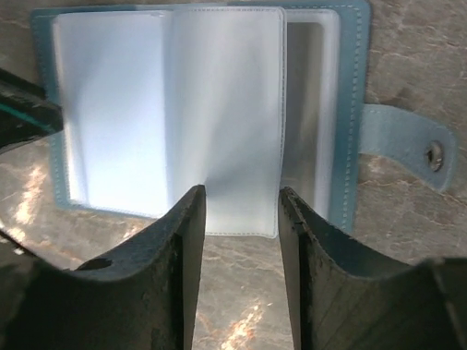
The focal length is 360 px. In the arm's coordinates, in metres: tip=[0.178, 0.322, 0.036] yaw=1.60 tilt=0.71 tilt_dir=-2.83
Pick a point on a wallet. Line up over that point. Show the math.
Wallet: at (235, 98)
Where the gripper would land: (249, 183)
Gap right in the picture ~ -0.005 m
Gap up in the picture ~ 0.039 m
Picture right, in the arm's axes = (cos(yaw), sin(yaw)) = (cos(1.60), sin(1.60)) = (-0.029, 1.000)
Picture up, in the arm's axes = (-sin(yaw), cos(yaw)) = (-1.000, -0.029)
Move = gap right * picture right + gap up * picture up = -0.005 * (-0.029, 1.000) + 0.039 * (-1.000, -0.029) = (-0.039, -0.006) m
Target = tip + move = (0.178, 0.322) + (-0.039, -0.006) = (0.139, 0.316) m
Length of the move = sqrt((-0.039)**2 + (-0.006)**2) = 0.039 m
Lined up already (within 0.02 m)? 0.039 >= 0.02, so no
